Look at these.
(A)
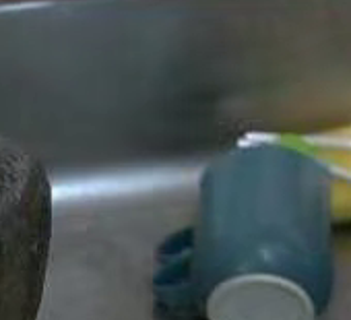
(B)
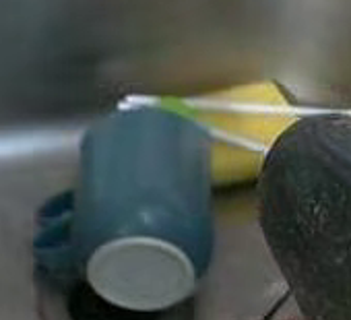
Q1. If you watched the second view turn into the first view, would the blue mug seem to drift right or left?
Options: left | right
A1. right

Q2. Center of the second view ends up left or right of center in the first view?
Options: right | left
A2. right

